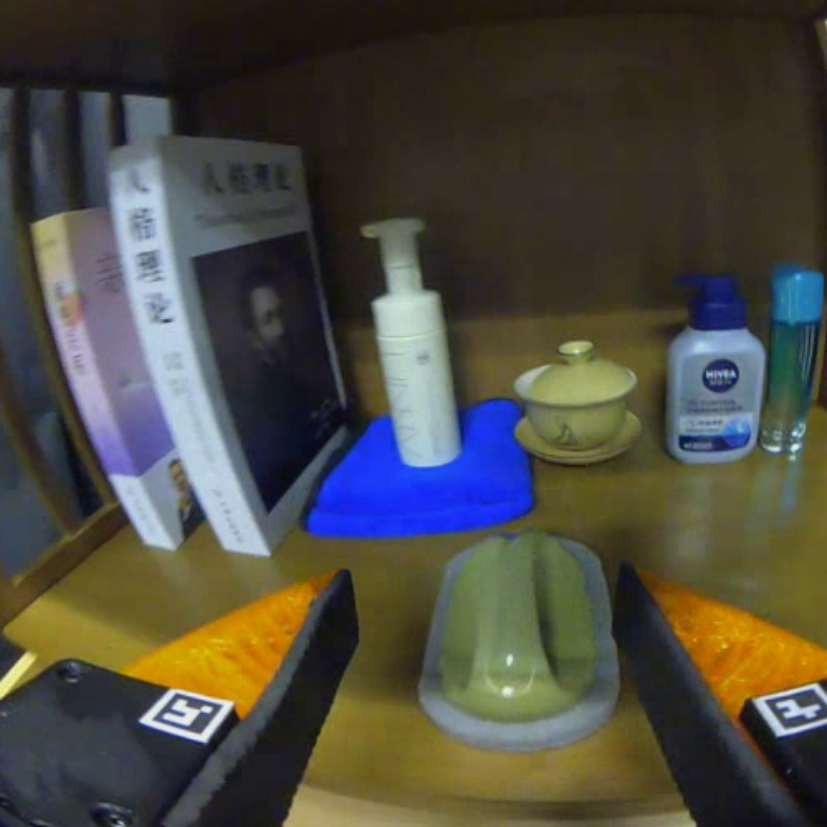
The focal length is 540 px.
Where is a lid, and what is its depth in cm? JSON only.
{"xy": [586, 379], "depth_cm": 34.7}
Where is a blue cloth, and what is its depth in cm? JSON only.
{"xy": [387, 498], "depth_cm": 30.4}
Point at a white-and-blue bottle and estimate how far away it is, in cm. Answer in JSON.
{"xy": [718, 354], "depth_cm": 30.9}
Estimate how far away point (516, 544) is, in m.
0.209
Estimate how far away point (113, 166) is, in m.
0.205
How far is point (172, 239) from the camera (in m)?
0.219
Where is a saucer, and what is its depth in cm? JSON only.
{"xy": [541, 449], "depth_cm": 36.0}
